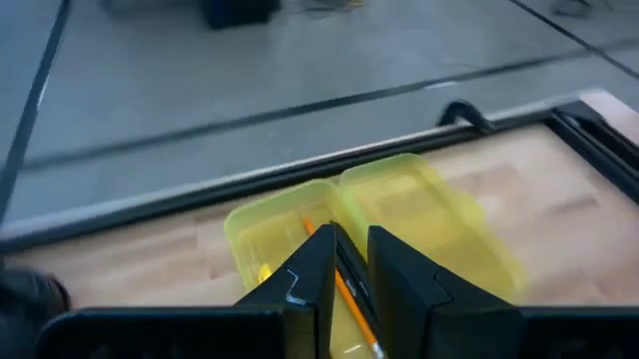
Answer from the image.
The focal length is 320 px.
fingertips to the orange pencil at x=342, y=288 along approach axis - 18.6 cm
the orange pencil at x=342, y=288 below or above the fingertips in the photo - Below
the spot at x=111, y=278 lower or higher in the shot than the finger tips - Lower
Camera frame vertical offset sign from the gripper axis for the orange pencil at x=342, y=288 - Down
